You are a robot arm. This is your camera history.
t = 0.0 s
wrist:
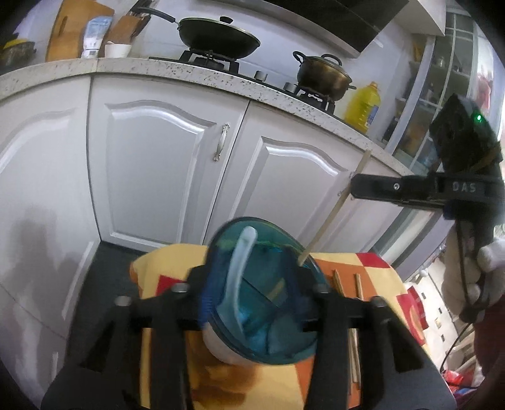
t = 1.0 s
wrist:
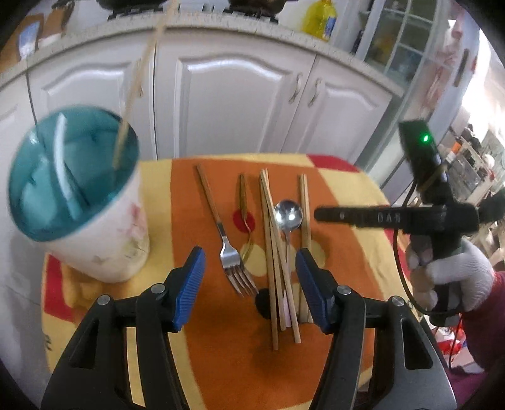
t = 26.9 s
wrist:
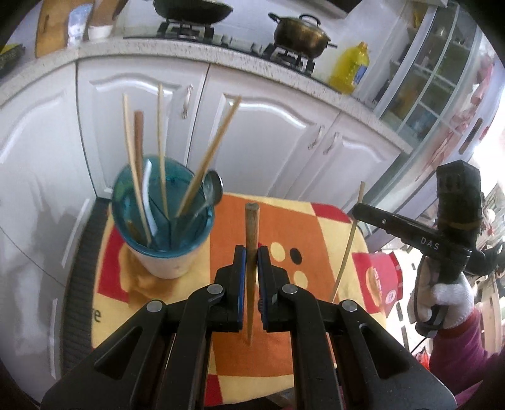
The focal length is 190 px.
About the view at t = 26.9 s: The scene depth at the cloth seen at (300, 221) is 44.4 cm.
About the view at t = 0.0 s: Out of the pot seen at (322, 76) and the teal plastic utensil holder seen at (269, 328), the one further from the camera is the pot.
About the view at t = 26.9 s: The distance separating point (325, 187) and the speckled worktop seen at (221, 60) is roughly 69.6 cm.
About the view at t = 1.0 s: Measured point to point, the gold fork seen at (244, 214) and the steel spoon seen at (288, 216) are 5.6 cm apart.
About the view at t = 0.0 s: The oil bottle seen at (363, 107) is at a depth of 86.9 cm.
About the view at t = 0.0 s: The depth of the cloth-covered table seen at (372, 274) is 39.4 cm.
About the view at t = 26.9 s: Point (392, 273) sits 73.6 cm from the camera.
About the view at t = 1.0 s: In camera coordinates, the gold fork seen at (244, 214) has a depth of 25.3 cm.
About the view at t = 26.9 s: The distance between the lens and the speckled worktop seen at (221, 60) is 39.6 cm.
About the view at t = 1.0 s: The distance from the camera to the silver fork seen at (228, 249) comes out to 21.5 cm.
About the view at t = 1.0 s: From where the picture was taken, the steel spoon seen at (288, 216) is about 24.5 cm away.
